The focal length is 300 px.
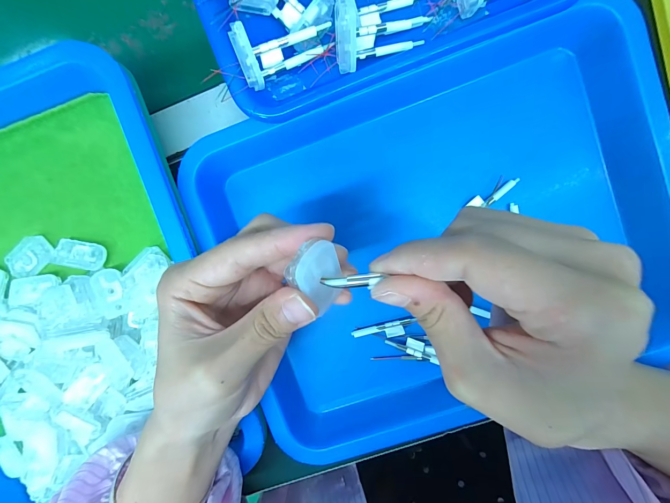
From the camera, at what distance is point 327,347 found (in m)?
0.26

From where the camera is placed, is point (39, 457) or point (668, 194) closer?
point (668, 194)

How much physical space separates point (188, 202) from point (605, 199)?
31.9 centimetres

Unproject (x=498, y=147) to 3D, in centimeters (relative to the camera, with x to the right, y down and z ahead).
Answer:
(13.4, -8.5, 24.6)

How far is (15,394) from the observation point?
0.24 meters

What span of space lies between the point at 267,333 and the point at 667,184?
27.6 centimetres

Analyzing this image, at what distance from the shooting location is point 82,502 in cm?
18.6

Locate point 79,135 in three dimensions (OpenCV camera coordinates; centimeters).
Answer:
(-20.0, -9.0, 23.5)

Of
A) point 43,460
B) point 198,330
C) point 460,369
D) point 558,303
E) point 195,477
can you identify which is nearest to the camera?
point 558,303

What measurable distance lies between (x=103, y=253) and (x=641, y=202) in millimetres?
407

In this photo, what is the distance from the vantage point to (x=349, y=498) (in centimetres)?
25.1

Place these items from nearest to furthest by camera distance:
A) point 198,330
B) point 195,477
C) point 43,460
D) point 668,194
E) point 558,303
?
point 558,303
point 198,330
point 195,477
point 668,194
point 43,460

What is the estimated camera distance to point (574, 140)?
0.23 m

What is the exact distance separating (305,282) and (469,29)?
0.750 ft

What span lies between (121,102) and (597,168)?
1.150 ft

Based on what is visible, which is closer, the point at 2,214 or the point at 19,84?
the point at 19,84

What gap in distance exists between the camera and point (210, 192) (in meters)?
0.23

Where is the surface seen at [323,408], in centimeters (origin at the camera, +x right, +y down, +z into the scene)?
(-1.0, 13.4, 25.7)

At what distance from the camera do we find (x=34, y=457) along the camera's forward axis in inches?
9.47

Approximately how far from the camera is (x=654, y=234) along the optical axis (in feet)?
0.71

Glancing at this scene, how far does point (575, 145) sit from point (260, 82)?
0.24 meters

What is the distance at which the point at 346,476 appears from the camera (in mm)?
269

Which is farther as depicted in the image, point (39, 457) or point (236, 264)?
point (39, 457)
